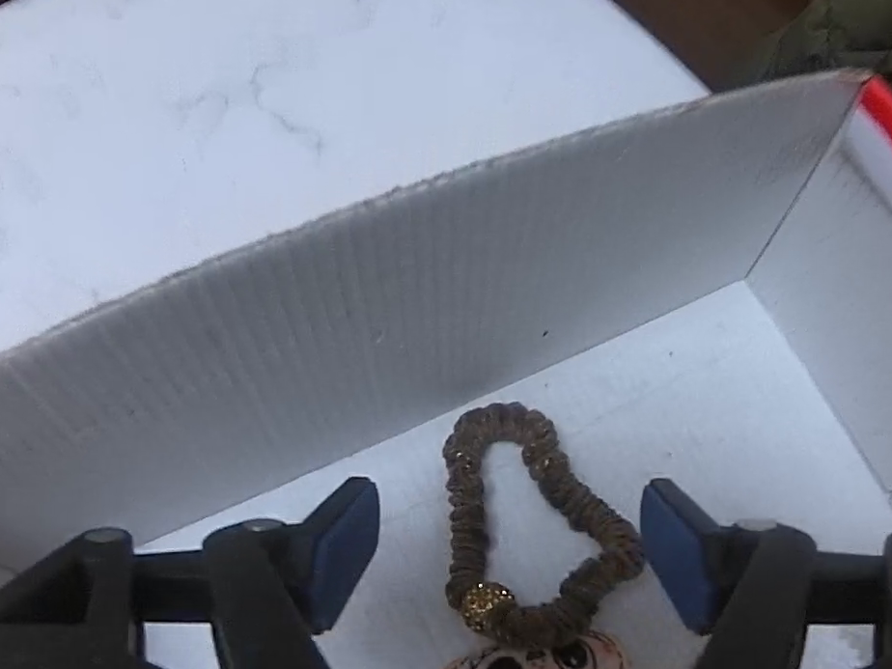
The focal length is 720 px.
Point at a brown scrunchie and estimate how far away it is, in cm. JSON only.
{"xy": [467, 518], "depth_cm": 20.3}
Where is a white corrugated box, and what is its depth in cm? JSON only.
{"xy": [386, 325], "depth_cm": 16.8}
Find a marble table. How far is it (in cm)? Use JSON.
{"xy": [143, 74], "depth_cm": 28.9}
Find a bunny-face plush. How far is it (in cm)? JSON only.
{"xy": [530, 667], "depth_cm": 17.1}
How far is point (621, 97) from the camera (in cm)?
31.0
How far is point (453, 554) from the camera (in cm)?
20.5
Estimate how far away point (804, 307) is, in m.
0.240
